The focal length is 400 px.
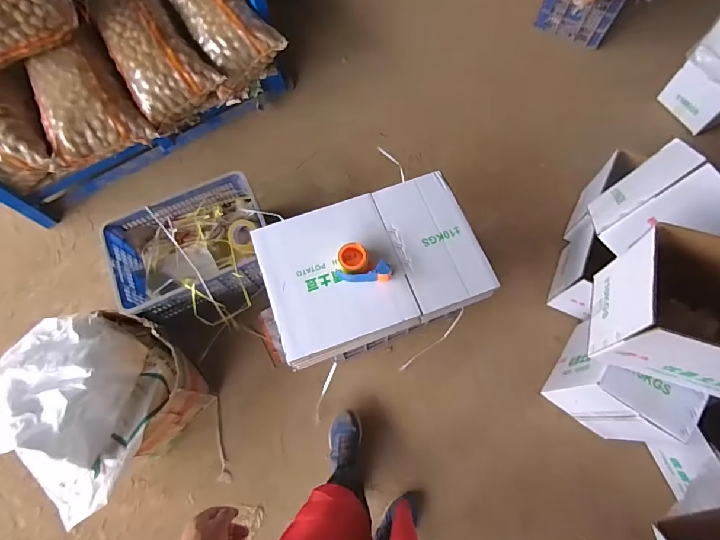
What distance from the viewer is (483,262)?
1.140 metres

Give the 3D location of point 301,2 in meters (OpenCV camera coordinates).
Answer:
(-0.313, -1.437, 2.111)

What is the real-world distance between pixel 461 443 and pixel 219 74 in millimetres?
1702

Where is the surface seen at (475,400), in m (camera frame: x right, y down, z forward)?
(0.428, 0.481, 1.463)

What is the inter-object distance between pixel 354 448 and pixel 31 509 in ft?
3.701

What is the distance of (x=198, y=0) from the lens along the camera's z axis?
5.199 ft

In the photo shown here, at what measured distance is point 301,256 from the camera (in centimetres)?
115.4

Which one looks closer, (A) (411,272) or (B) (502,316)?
(A) (411,272)

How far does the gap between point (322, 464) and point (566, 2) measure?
7.556 ft

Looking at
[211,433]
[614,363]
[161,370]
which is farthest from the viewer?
[211,433]

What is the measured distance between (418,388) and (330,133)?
1.252 meters

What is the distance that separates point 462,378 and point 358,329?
1.890 ft

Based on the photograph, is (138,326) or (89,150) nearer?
(138,326)

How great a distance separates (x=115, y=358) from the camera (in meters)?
1.246

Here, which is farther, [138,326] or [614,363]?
[138,326]

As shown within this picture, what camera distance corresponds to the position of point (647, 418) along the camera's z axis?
1023 millimetres

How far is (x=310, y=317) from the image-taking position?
112.4 cm

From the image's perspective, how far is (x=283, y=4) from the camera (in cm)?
206.8

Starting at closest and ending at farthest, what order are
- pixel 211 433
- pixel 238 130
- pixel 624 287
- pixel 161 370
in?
pixel 624 287, pixel 161 370, pixel 211 433, pixel 238 130

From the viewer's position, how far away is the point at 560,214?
1.569 metres

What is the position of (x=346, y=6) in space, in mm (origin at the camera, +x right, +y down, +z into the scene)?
(-69, -1413, 2110)

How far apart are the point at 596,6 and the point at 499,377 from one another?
175.3 centimetres

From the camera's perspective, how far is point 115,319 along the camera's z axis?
133.7cm
